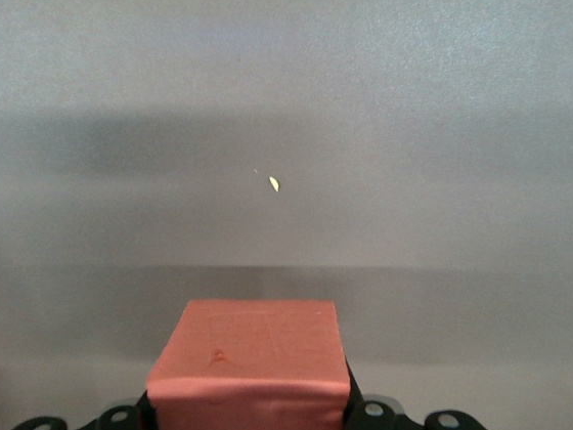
Is the orange block at [250, 357] further away from the camera than the point at [237, 303]? True or false?

false

Tell me which of the point at [157, 99] and the point at [250, 405] sits nearer to the lens.

point at [250, 405]

I need the actual distance from the point at [399, 239] to the orange block at [250, 357], not the on-screen one. (Unit: cm) Just the number.

12.3

